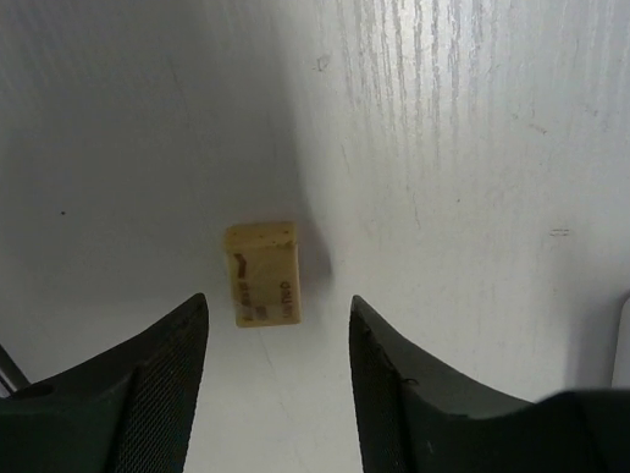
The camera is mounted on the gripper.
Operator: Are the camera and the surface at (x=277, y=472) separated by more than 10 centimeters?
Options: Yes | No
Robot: Yes
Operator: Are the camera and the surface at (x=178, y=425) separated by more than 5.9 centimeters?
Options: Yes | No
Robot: Yes
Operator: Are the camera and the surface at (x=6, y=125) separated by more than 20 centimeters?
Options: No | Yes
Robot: No
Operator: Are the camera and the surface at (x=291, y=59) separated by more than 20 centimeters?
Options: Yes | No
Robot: No
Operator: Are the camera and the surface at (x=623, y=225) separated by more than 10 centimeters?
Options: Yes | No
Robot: Yes
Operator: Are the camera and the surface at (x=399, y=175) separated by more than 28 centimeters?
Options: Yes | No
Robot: No
